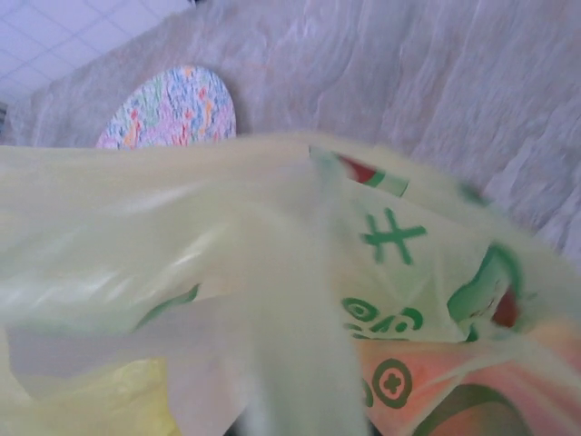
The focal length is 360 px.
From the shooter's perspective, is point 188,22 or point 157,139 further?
point 188,22

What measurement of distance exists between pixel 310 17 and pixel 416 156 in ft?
0.664

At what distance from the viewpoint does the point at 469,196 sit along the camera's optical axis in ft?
0.804

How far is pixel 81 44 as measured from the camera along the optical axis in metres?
0.585

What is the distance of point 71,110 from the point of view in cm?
58.2

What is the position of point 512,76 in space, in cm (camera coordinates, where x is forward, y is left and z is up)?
(25.3, -15.8, 10.2)

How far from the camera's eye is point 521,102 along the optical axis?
24.6 centimetres

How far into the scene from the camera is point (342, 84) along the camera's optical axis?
0.325 m

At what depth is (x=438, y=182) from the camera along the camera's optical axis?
0.258m

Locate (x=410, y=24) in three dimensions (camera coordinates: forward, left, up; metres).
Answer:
(0.306, -0.102, 0.168)

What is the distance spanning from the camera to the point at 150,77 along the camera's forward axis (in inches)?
19.21

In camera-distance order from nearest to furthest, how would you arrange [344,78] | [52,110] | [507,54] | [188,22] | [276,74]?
[507,54] < [344,78] < [276,74] < [188,22] < [52,110]

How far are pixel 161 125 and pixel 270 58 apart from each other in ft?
0.528

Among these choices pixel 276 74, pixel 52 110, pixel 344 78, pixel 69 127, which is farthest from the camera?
pixel 52 110

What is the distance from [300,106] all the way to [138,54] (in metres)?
0.324

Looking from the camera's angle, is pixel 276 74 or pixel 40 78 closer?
pixel 276 74

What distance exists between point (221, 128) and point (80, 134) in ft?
0.999

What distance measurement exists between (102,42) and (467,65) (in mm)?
569

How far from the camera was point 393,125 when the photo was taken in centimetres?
28.9

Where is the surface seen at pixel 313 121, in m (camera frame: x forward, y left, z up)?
(0.330, -0.018, 0.090)

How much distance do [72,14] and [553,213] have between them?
2.162ft

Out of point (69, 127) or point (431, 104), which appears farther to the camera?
point (69, 127)

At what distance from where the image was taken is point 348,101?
0.317m
